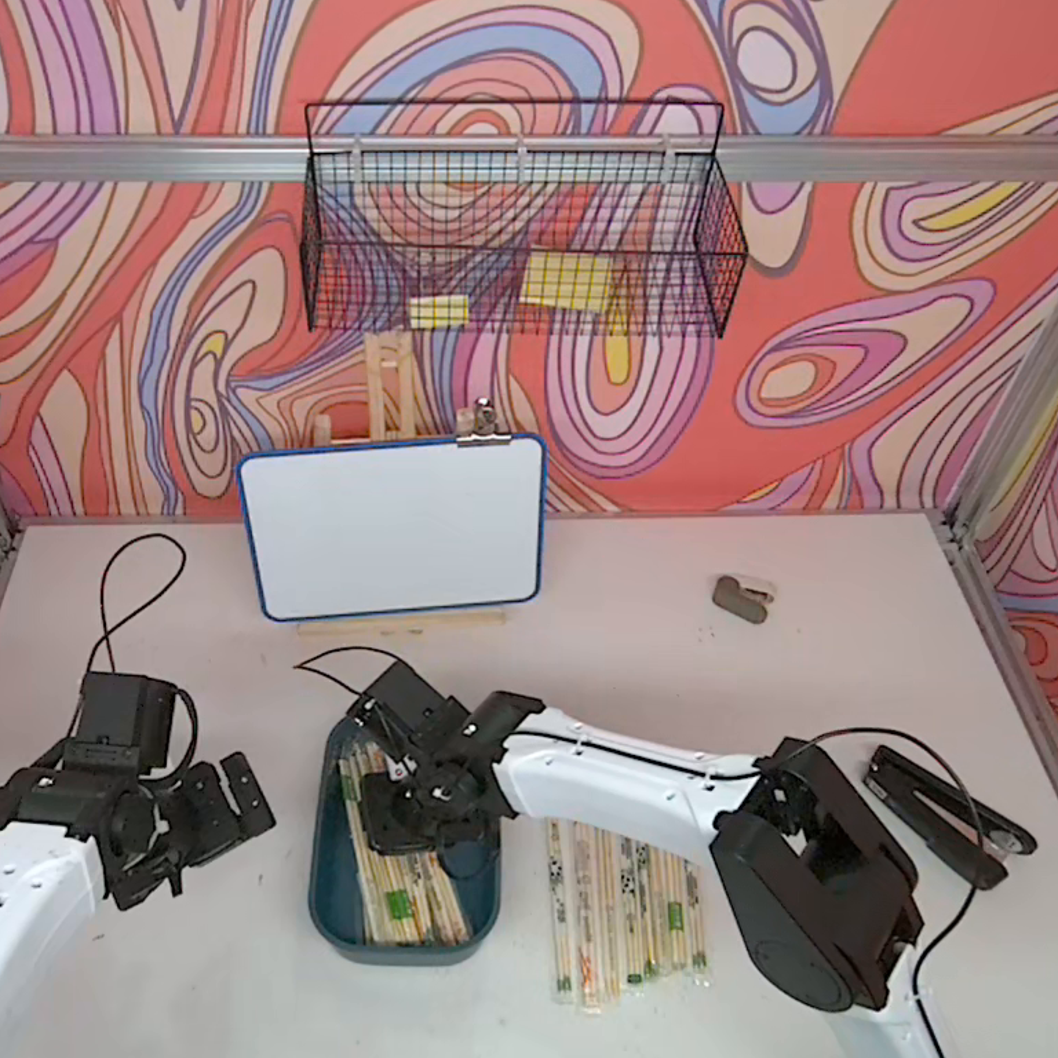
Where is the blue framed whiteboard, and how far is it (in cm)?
(347, 548), 104.6 cm
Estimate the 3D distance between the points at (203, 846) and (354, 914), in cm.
20.0
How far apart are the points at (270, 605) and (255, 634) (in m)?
0.036
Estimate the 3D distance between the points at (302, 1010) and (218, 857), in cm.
21.0
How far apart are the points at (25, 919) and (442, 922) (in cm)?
46.0
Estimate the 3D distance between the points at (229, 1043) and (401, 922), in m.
0.174
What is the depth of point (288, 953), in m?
0.890
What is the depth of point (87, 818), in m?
0.580
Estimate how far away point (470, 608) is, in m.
1.103
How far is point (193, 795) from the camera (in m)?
0.763
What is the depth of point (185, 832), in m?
0.729
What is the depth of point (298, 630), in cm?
108.3
